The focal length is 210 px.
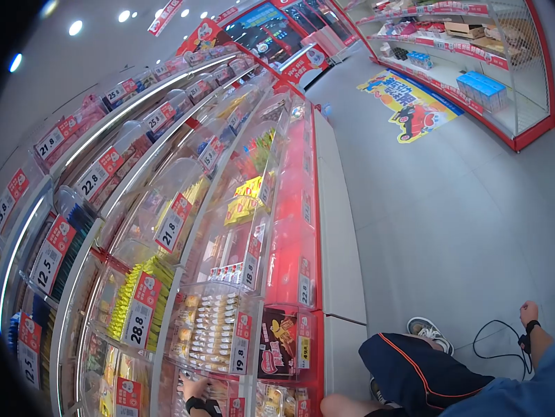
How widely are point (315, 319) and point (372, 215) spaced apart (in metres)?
0.73

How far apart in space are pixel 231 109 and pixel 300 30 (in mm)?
3391

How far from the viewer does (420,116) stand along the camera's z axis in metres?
1.15

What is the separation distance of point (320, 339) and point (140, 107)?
1314mm

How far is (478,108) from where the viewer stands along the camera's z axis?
0.65 metres

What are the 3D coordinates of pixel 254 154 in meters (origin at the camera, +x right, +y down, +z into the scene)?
(-0.123, -0.283, 1.101)

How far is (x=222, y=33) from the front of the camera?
62.58 inches

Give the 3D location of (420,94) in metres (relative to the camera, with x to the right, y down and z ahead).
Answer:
(1.101, -0.924, 1.227)

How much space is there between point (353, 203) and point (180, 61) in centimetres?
135.3

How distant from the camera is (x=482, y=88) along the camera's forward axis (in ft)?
1.83

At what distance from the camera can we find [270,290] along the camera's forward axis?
2.826ft

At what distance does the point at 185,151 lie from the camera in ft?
3.55

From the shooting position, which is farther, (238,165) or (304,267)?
(238,165)

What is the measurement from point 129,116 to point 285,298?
113.3 centimetres

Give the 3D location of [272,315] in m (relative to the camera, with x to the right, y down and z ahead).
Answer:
(-0.022, 0.323, 0.592)

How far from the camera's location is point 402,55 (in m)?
1.43

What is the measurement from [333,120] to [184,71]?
1613 mm

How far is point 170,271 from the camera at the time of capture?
47.9 cm

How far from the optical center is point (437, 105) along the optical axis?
1053mm
